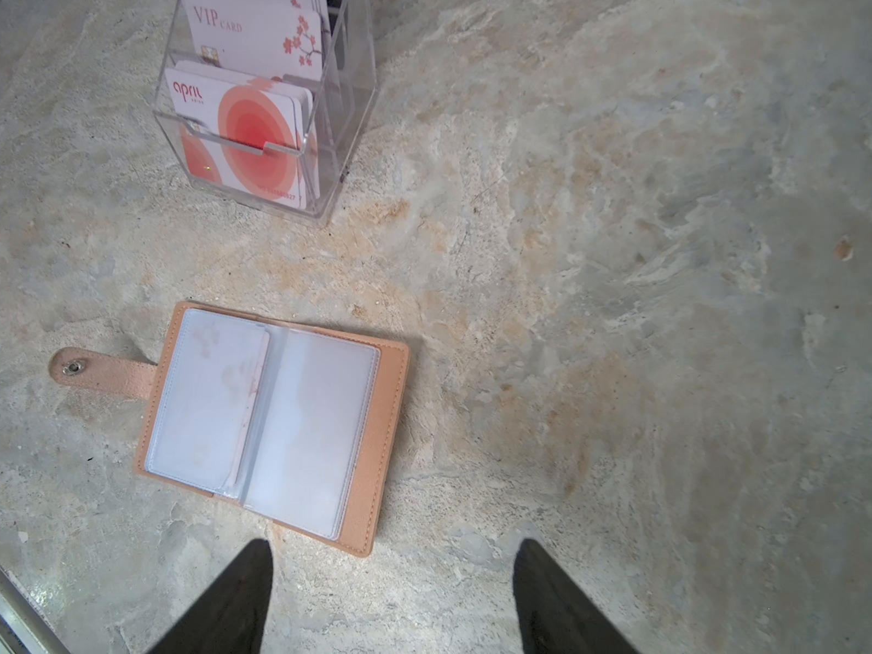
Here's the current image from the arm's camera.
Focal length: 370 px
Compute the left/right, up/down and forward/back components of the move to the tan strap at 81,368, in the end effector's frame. left 198 millimetres; down 29 millimetres; forward 141 millimetres
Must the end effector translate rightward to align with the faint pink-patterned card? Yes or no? no
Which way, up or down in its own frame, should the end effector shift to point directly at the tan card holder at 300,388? down
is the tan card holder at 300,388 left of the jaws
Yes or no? yes
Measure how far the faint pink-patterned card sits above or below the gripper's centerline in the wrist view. up 137 millimetres
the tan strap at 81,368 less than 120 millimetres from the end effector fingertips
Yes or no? no
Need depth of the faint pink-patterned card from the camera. 197 millimetres
